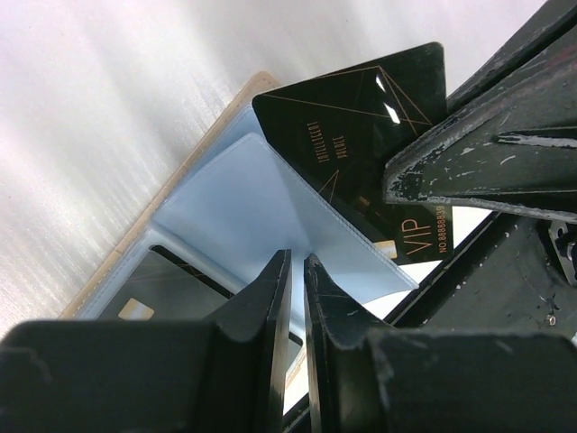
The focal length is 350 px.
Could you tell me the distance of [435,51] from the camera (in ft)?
0.300

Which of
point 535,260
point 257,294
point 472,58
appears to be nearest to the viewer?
point 257,294

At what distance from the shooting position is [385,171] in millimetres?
110

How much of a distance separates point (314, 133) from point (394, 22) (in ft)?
0.404

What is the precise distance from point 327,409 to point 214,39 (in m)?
0.148

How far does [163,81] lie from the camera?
144 mm

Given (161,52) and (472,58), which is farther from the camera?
(472,58)

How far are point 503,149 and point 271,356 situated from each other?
84mm

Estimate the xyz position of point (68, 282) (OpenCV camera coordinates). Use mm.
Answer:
(-87, 25, 135)

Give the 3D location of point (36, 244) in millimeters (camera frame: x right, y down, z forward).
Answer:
(-96, 10, 130)

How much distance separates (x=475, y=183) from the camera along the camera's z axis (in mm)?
108

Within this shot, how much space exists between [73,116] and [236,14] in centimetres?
8.1

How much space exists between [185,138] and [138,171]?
0.078ft

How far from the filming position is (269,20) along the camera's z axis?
0.161 metres

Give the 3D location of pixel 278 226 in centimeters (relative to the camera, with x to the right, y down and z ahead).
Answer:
(-0.6, 0.4, 14.3)

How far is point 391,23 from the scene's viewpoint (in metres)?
0.189

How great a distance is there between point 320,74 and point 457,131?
0.095 metres

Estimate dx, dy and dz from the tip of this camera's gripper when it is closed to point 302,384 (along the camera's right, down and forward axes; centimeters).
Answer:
(0.4, 6.8, 3.2)

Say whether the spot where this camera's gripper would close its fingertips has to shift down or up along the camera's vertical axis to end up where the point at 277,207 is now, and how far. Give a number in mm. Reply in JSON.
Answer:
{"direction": "up", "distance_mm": 23}

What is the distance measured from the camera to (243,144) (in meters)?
0.130

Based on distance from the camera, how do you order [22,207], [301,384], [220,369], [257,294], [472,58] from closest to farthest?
1. [220,369]
2. [257,294]
3. [22,207]
4. [301,384]
5. [472,58]

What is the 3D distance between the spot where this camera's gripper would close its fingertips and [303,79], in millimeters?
88

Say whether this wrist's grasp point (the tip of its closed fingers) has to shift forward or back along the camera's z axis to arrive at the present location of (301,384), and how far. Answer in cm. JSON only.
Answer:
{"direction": "forward", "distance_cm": 3.2}

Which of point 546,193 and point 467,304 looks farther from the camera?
point 467,304

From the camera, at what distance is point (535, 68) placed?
3.42 inches

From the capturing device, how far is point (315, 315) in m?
0.085

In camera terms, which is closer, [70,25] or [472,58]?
[70,25]
